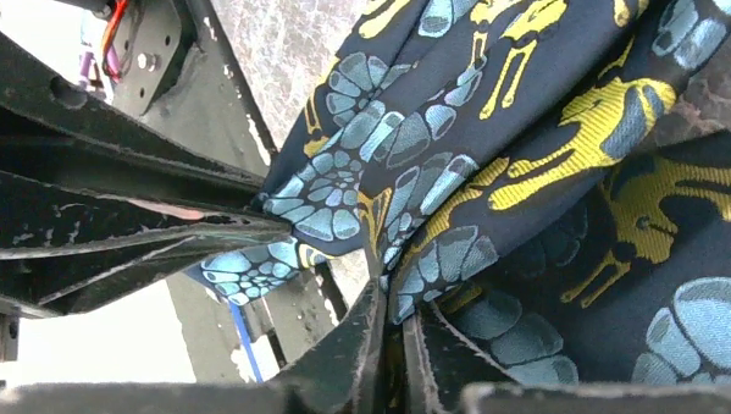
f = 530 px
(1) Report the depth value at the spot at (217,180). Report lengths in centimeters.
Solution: 17.1
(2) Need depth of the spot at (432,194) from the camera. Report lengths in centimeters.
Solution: 12.0
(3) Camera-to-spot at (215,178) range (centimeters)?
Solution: 17.1
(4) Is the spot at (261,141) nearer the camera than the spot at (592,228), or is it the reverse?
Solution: spot at (592,228)
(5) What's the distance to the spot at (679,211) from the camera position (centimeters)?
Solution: 11.7
